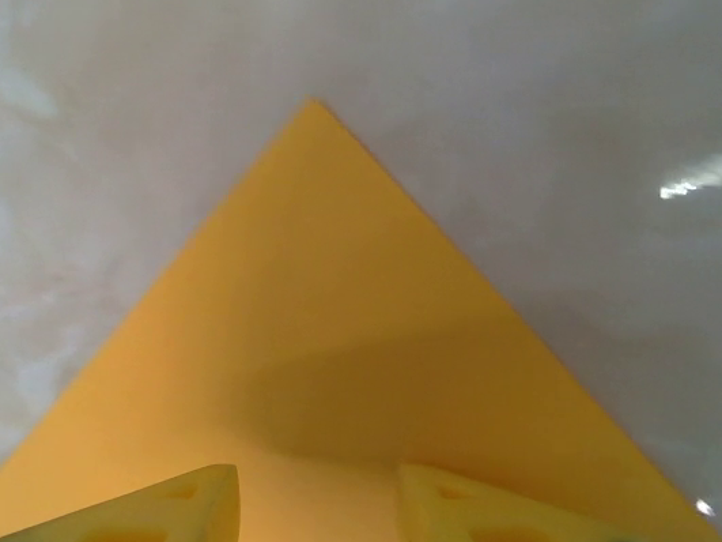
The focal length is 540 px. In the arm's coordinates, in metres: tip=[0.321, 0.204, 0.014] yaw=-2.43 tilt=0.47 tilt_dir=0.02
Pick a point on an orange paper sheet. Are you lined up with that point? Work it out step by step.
Orange paper sheet: pixel (320, 343)
Spot straight below the gripper: (330, 475)
Error right in the image: about -0.002 m
Error up in the image: about 0.025 m
Image right, in the arm's axes = (cos(yaw), sin(yaw)) = (cos(-2.43), sin(-2.43)) = (-0.757, -0.653)
Image up, in the arm's axes = (-sin(yaw), cos(yaw)) = (0.653, -0.757)
Move = error right * image right + error up * image up = -0.002 * (-0.757, -0.653) + 0.025 * (0.653, -0.757) = (0.018, -0.018) m
New position = tip + move = (0.321, 0.204) + (0.018, -0.018) = (0.339, 0.186) m
Distance to move = sqrt(0.018^2 + (-0.018)^2) = 0.025 m
Lined up (within 0.02 m)? 0.025 >= 0.02, so no
